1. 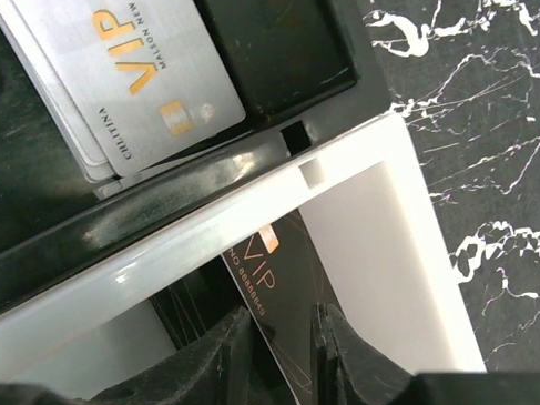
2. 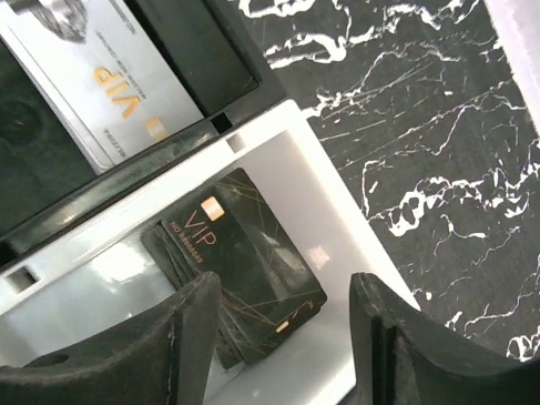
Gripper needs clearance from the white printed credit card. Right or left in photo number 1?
right
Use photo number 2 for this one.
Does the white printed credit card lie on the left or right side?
left
